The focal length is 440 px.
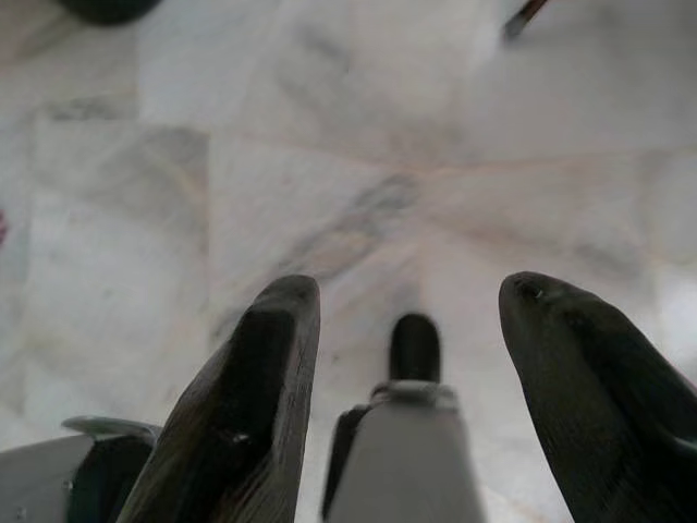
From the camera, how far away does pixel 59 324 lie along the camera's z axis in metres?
0.769

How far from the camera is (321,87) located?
2.281ft

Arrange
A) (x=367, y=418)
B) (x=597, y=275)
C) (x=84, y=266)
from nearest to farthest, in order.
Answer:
(x=367, y=418)
(x=597, y=275)
(x=84, y=266)

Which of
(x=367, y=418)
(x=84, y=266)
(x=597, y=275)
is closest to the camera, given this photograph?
(x=367, y=418)

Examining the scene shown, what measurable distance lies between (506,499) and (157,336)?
58.0 cm

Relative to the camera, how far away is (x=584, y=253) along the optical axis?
24.60 inches

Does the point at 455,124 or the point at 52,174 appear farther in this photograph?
the point at 52,174

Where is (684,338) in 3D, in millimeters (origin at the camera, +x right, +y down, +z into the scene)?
(469, 120, 599)

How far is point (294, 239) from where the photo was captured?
68.0 cm

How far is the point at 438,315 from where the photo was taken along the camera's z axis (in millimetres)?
642

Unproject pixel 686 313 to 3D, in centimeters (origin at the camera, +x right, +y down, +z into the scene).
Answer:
(47.3, 8.6, 60.0)

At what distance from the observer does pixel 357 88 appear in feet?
2.245

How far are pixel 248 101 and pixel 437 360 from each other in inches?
19.93

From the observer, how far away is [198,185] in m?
0.728

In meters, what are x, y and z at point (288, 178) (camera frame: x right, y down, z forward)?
(-0.088, -0.115, 0.689)

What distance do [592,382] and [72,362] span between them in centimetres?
87.1

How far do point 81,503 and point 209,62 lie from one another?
712 mm

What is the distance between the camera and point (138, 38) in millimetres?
822

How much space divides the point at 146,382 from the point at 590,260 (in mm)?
707

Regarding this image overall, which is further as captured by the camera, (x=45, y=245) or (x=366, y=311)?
(x=45, y=245)

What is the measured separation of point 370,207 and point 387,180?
0.048 metres

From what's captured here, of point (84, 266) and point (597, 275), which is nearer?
point (597, 275)

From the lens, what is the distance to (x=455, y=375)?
2.078 ft
